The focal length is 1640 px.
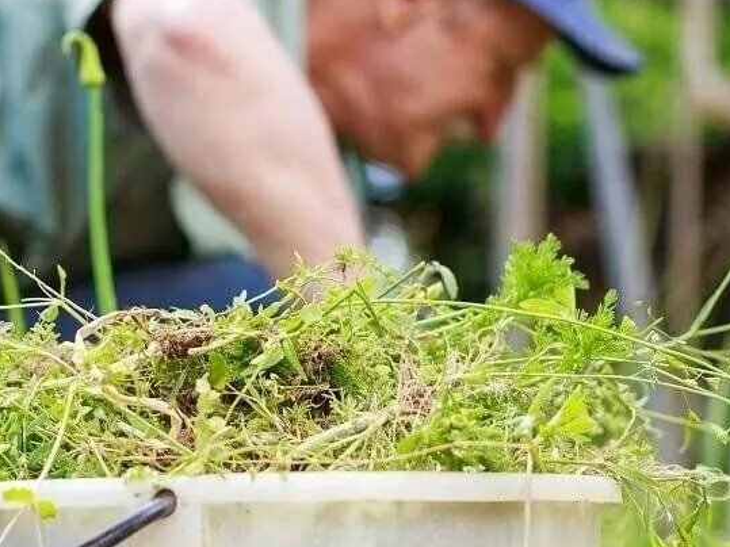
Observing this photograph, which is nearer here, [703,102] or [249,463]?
[249,463]

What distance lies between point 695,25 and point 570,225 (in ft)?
15.7

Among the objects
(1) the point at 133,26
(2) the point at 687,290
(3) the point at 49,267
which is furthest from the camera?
(2) the point at 687,290

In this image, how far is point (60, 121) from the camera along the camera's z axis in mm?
1550

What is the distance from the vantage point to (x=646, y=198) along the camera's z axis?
7949 millimetres

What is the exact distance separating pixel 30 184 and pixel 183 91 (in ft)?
1.35

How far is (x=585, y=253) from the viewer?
28.2ft

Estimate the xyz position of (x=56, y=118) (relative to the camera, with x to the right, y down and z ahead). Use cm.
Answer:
(-29, -15, 155)

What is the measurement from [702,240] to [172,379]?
6875 millimetres

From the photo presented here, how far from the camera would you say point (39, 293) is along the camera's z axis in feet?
5.54

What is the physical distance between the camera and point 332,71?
69.7 inches

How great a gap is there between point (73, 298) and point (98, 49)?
28 cm

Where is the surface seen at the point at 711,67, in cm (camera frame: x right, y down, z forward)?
(92, -55, 441)

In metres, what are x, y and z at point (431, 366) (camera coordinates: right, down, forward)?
(0.02, 0.03, 0.60)

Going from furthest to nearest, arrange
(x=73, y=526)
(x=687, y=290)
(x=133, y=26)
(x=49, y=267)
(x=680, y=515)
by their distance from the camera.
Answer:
1. (x=687, y=290)
2. (x=49, y=267)
3. (x=133, y=26)
4. (x=680, y=515)
5. (x=73, y=526)

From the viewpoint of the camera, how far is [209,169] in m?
1.20

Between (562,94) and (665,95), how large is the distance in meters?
0.81

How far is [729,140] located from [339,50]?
23.5 feet

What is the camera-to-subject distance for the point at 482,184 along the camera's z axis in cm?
909

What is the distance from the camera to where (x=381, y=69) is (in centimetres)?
176

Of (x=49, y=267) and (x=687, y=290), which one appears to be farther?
(x=687, y=290)

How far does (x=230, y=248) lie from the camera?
1.71m
